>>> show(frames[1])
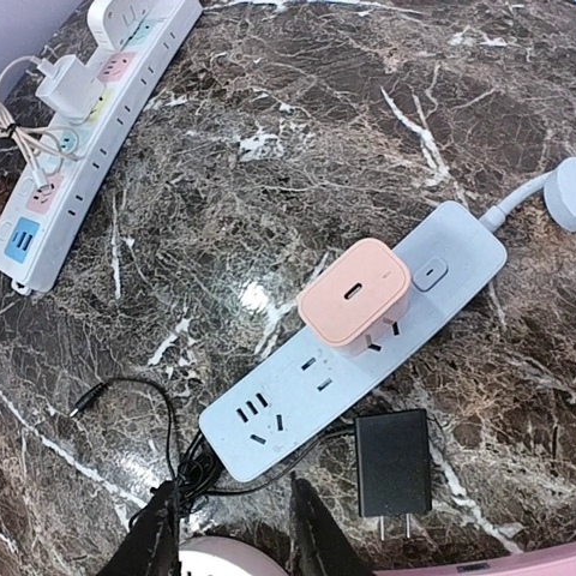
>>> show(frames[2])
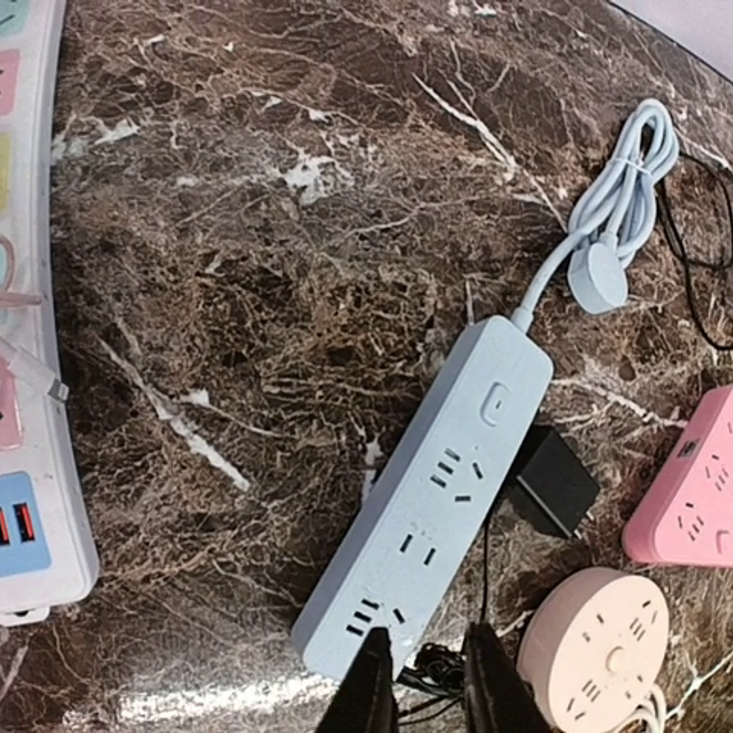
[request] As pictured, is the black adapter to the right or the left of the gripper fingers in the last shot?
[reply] right
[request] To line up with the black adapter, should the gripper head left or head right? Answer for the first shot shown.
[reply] right
